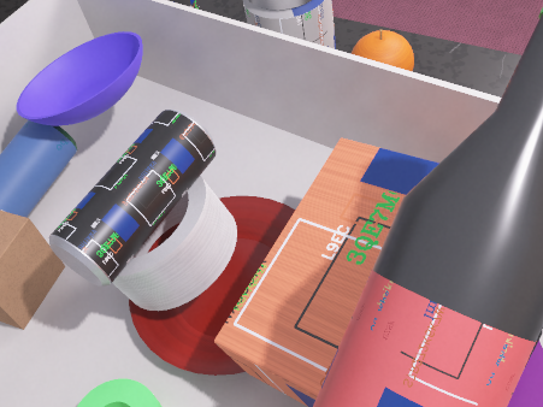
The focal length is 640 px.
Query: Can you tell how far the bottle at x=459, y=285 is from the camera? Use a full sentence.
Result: The bottle at x=459, y=285 appears at a camera distance of 0.256 m.
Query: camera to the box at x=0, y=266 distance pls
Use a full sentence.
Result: The camera is separated from the box at x=0, y=266 by 0.497 m.
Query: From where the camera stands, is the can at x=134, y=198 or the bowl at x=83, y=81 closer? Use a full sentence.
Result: Between the can at x=134, y=198 and the bowl at x=83, y=81, the lens is nearest to the can.
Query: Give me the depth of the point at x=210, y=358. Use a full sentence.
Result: Measured from the camera, the point at x=210, y=358 is 0.484 m away.
